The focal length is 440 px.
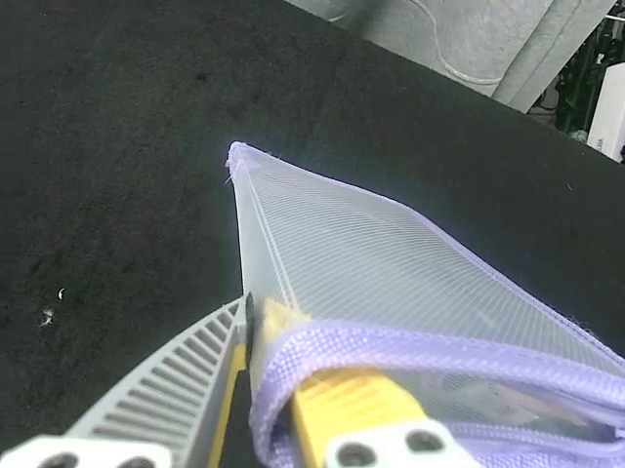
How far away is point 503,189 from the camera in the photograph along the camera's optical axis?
1.063ft

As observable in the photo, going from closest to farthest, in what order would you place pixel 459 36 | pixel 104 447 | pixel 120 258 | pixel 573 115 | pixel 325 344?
1. pixel 104 447
2. pixel 325 344
3. pixel 120 258
4. pixel 459 36
5. pixel 573 115

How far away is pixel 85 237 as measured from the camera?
272 millimetres

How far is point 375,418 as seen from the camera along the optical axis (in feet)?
0.272

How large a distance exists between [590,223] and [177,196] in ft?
0.978

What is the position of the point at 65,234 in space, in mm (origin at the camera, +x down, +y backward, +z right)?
(5, -271, -143)

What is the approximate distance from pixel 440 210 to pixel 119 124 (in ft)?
0.737

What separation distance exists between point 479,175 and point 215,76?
0.201 metres

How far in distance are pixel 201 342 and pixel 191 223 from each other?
0.184 meters

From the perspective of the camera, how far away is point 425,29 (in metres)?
0.491

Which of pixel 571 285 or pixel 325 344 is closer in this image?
pixel 325 344

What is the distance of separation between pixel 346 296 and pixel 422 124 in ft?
0.705

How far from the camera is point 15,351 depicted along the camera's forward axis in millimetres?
255

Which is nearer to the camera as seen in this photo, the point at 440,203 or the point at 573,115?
the point at 440,203

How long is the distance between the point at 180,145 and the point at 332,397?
237 millimetres

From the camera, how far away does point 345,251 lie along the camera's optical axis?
0.598ft

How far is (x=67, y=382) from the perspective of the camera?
0.257 meters

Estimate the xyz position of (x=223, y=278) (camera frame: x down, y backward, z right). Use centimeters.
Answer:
(3.3, -28.2, -5.0)

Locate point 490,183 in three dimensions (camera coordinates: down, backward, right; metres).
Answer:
(-0.031, -0.323, 0.138)

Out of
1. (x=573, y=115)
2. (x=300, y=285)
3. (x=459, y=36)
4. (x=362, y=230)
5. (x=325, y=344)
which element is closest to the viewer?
(x=325, y=344)

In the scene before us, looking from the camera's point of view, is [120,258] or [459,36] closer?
[120,258]

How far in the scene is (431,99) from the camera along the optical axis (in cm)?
32.8

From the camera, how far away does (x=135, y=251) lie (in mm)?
276
